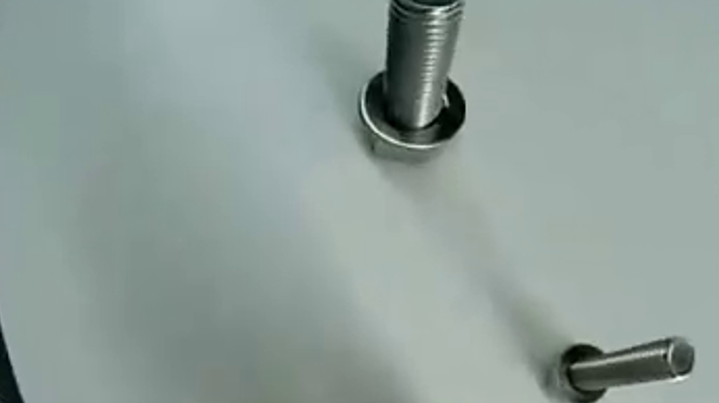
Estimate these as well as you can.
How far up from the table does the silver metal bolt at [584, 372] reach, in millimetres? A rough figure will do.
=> 63mm
